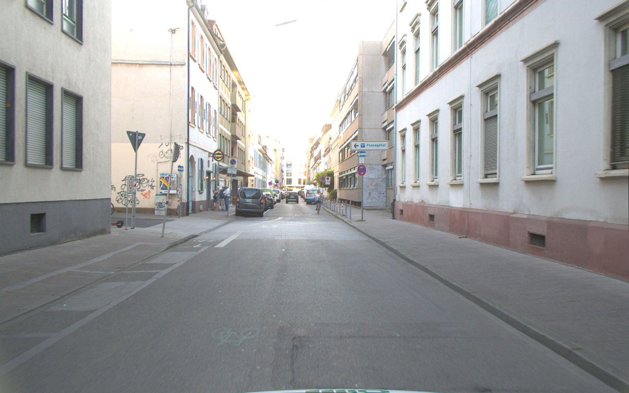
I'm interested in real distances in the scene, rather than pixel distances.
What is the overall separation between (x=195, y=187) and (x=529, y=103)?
932 inches

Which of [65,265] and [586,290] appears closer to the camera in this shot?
[586,290]

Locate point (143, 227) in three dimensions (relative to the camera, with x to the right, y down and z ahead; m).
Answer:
(-6.90, 1.29, 20.71)

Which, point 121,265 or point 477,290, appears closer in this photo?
point 477,290

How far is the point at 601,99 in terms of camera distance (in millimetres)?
9407

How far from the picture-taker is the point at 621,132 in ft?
29.8

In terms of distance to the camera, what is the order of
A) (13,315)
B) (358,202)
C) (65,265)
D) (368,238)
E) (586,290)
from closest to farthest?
(13,315), (586,290), (65,265), (368,238), (358,202)

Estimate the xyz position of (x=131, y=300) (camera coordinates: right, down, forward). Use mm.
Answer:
(-2695, 1459, 7589)

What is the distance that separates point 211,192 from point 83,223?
2245cm

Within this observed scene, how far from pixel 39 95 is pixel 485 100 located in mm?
11927

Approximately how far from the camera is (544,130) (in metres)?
12.3

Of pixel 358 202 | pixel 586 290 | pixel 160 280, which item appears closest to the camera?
pixel 586 290

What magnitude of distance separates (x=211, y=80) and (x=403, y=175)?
55.5 ft

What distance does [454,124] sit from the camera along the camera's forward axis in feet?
60.2

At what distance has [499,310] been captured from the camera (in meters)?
7.16

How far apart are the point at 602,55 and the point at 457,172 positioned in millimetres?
9096

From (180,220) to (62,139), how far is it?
12.9 metres

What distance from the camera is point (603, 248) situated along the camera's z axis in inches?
363

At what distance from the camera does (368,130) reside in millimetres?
46306

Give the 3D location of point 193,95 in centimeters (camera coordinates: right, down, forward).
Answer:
(-756, -559, 3164)

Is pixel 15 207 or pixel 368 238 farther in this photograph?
pixel 368 238

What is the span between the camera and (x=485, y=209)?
15088mm

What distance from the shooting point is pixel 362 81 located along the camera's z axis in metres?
46.3
